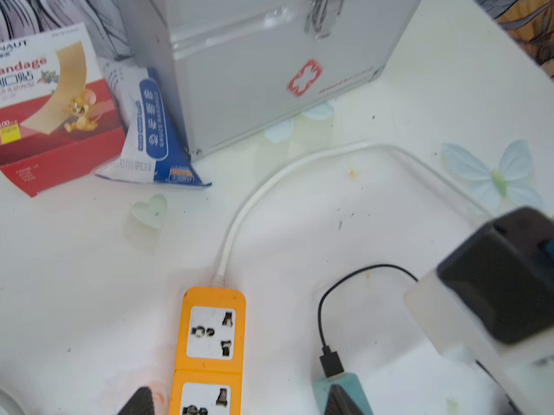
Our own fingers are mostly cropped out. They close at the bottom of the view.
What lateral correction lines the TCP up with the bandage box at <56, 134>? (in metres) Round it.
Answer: Looks like 0.16 m left.
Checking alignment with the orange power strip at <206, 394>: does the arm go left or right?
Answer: Left!
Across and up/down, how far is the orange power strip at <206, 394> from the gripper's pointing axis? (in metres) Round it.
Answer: Move 0.03 m left and 0.09 m down.
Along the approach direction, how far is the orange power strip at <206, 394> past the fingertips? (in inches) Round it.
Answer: Approx. 3 in.
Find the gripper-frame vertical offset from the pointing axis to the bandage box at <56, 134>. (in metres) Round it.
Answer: Move the gripper 0.05 m up.
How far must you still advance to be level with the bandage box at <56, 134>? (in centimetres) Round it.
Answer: Still 20 cm.
